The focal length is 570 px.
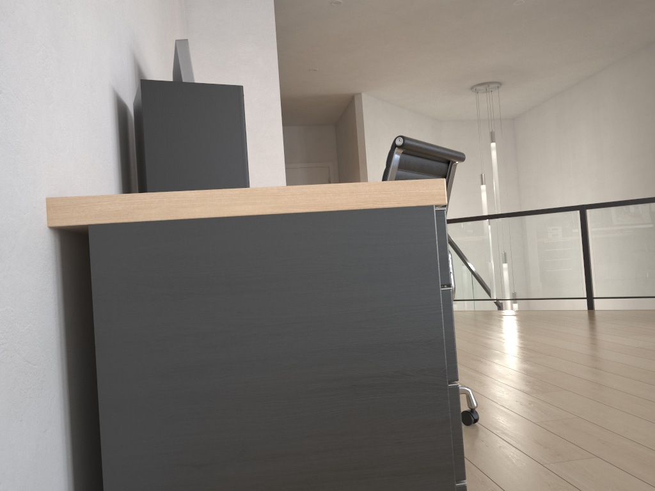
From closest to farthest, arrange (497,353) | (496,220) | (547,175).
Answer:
(497,353)
(496,220)
(547,175)

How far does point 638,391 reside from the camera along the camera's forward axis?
7.76ft

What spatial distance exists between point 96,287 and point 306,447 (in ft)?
1.27

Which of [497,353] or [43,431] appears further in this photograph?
[497,353]

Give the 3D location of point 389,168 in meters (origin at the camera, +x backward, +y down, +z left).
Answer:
(-1.71, -0.23, -0.19)

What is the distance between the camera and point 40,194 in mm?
786

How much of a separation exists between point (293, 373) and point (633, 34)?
6.23 meters

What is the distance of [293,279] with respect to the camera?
0.85m

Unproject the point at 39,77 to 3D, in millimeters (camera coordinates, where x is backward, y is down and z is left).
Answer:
(-812, -241, 412)

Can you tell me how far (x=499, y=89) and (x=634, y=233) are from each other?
9.75 feet

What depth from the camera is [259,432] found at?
839mm

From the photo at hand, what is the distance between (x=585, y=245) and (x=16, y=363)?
18.0 ft

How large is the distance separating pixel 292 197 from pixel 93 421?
52 cm

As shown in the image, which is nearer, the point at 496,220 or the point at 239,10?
the point at 239,10

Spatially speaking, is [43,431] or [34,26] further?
[34,26]

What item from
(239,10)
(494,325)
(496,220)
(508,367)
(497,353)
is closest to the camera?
(508,367)

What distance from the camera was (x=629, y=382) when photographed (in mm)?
2523

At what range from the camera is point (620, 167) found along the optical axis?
21.7 feet

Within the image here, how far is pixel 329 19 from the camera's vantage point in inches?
191

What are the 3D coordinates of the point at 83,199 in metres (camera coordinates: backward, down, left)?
(-0.81, -0.07, 0.35)

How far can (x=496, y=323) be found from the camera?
4886 millimetres

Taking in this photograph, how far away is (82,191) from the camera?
39.4 inches

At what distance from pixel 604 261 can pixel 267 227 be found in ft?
17.1
